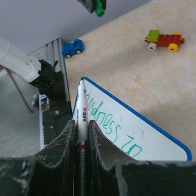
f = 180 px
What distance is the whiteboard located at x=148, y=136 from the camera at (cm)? 32.0 centimeters
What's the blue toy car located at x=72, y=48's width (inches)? 2.2 inches
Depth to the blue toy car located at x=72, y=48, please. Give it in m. 0.720 meters
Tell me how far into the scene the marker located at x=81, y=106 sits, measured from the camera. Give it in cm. 14.7 centimeters
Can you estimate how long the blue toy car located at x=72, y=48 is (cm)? 9.5 centimeters
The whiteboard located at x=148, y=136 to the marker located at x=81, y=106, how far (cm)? 21.7 centimeters
